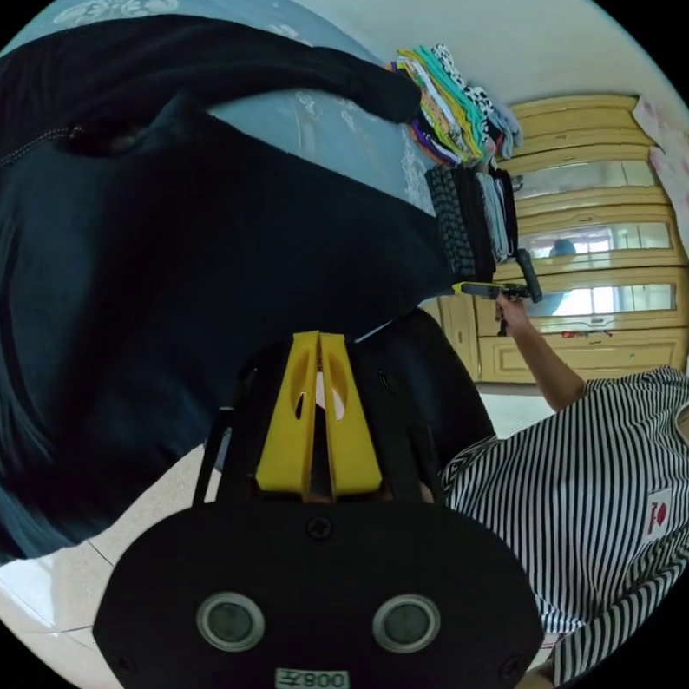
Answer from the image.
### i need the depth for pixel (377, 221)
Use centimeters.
44.5 centimetres

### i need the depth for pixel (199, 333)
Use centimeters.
20.2 centimetres

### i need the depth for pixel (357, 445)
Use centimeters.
7.3 centimetres

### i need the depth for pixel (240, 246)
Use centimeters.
23.8 centimetres

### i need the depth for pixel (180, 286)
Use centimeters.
17.9 centimetres

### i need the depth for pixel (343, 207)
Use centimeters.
37.5 centimetres

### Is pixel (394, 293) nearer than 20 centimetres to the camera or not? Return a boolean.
False

